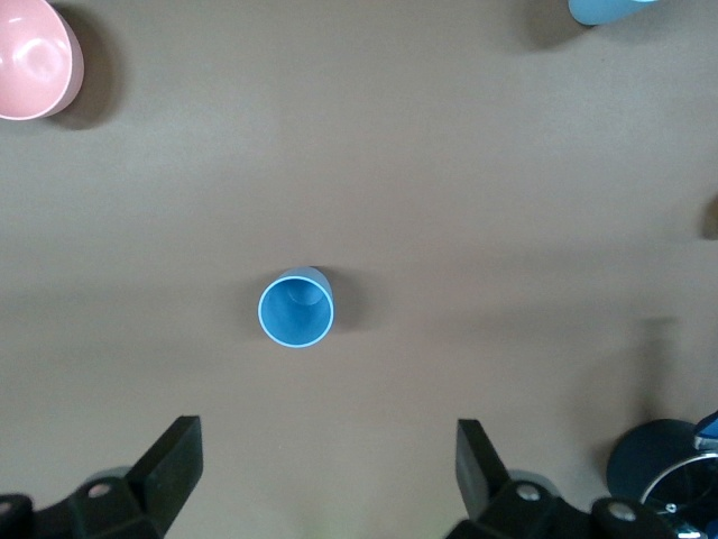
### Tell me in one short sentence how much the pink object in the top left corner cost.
The photo can't show what it cost.

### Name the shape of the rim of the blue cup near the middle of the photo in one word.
Round

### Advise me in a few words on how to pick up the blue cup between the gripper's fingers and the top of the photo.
Grip gently around its sides.

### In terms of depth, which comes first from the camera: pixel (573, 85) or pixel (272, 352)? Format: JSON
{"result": "pixel (573, 85)"}

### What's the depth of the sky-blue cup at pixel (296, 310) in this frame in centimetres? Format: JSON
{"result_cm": 53.7}

